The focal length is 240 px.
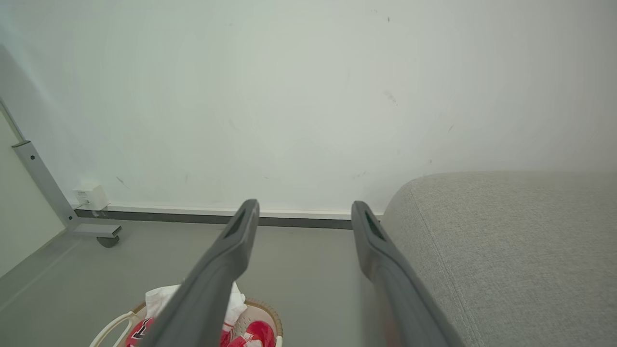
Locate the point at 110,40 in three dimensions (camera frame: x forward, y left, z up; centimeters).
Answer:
(58.7, 51.8, 39.9)

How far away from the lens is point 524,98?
1.734 ft

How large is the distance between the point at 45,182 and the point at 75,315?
0.42 m

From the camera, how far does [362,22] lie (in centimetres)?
50.2

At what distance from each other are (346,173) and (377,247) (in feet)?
2.08

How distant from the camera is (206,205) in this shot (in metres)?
0.84

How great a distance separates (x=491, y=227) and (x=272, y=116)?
543 mm

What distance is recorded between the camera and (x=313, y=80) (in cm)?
57.7

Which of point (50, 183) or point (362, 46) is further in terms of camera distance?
point (50, 183)

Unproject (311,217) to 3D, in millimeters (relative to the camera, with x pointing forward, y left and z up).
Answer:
(789, -15, -85)

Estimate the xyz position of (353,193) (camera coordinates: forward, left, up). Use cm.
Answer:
(73.2, -14.4, -0.5)

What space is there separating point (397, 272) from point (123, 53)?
83.9 centimetres

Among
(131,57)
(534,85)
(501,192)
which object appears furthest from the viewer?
(131,57)

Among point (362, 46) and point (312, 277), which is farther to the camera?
point (312, 277)

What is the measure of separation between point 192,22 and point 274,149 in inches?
14.24

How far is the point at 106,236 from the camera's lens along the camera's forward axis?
2.457 feet

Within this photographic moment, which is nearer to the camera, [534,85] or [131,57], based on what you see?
[534,85]

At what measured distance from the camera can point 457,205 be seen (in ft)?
1.08

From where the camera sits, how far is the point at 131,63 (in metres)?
0.61

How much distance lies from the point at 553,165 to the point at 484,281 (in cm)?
63.3

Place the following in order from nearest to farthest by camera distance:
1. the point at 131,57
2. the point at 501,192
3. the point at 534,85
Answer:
the point at 501,192 → the point at 534,85 → the point at 131,57

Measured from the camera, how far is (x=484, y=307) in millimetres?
213

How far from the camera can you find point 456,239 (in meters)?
0.29
